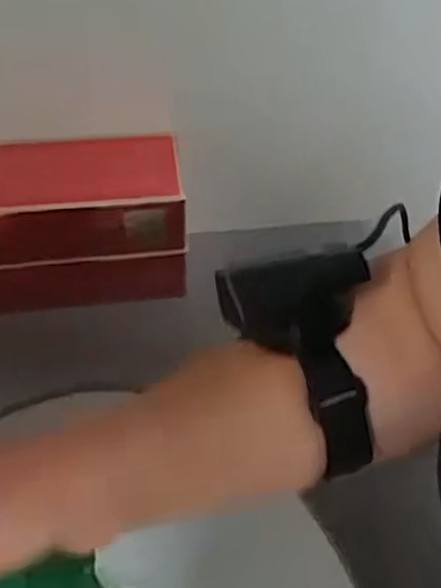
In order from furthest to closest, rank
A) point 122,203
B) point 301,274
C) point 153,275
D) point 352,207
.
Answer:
point 352,207 → point 153,275 → point 122,203 → point 301,274

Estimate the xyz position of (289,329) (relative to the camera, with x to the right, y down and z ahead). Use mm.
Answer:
(32, 16, 349)

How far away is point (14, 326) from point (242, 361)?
9.24 inches

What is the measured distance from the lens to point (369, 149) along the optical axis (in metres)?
0.589

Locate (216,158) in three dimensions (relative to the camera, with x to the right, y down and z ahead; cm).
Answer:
(-0.3, -10.4, 56.9)

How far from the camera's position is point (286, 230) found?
0.633 m

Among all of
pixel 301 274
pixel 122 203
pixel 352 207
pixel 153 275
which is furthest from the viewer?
pixel 352 207

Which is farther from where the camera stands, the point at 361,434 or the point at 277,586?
the point at 277,586

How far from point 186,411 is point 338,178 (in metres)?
0.304

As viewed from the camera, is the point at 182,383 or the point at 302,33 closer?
the point at 182,383

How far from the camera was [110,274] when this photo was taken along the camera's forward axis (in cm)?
54.1

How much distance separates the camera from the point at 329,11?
1.565ft

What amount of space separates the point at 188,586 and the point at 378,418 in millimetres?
282

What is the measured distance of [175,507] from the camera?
1.201 feet

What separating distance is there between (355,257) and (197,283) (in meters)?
0.305

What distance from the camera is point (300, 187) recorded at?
607mm

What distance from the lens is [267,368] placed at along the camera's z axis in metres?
0.376

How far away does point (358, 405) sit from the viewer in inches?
14.24

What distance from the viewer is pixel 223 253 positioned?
2.085 ft

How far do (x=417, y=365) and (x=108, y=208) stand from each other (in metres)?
0.230

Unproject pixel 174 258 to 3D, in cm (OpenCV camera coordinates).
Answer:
(-3.2, -2.6, 54.1)

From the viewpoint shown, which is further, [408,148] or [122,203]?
[408,148]

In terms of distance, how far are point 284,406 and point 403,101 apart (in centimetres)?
29.1
